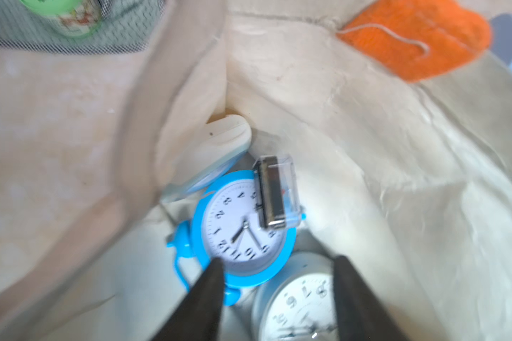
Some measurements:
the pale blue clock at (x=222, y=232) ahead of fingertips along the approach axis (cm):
11.5
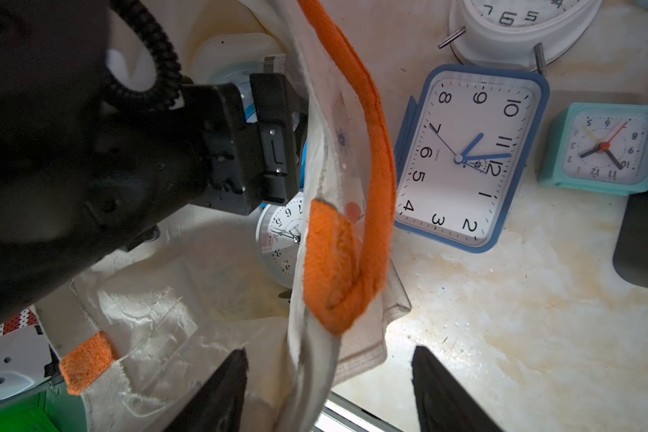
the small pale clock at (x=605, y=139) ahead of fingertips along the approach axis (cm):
15.0
